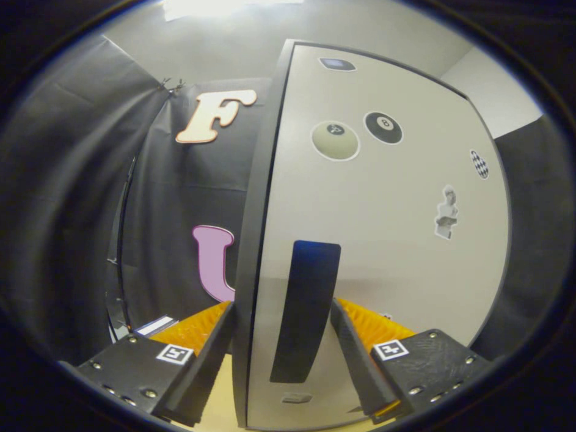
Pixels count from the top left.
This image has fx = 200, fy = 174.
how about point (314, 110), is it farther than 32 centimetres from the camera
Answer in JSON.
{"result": false}
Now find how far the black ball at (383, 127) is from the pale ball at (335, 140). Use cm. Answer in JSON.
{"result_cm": 5.9}
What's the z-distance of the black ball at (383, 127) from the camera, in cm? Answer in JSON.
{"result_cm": 16.3}
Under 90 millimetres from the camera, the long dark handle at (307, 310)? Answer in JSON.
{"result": false}
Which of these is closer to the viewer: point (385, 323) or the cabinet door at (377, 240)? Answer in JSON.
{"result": "point (385, 323)"}
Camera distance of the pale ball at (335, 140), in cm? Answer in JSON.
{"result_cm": 15.7}
